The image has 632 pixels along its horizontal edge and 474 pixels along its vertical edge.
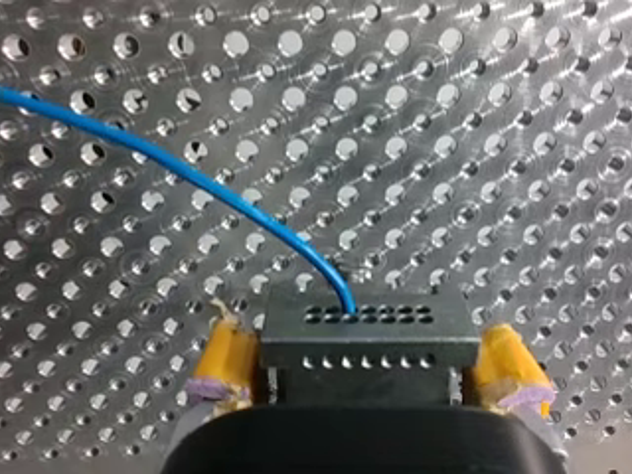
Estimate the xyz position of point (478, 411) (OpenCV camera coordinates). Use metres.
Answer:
(0.023, 0.025, 0.083)

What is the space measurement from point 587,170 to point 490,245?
5.0 centimetres

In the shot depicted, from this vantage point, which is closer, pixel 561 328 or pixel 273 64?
pixel 273 64

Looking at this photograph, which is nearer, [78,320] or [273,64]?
[273,64]

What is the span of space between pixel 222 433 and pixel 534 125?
7.68 inches

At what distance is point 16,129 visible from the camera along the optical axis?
0.241 meters

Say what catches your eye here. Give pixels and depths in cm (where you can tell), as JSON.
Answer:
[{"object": "black connector", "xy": [366, 334], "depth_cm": 11.4}, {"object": "cable", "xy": [137, 143]}]

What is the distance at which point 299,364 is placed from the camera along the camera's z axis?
11.6cm

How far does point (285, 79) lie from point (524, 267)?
0.130 meters

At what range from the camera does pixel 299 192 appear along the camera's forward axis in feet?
0.813

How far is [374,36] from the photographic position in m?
0.222

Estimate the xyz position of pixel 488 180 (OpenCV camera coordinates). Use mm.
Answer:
(71, -23, 242)

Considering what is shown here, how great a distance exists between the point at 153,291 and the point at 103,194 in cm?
4.6

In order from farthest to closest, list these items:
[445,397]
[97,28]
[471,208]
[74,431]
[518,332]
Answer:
[74,431] > [518,332] > [471,208] > [97,28] > [445,397]

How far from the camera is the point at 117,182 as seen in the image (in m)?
0.247

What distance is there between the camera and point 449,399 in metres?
0.119

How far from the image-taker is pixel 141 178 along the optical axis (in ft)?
0.808

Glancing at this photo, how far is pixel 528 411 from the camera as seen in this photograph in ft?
0.350
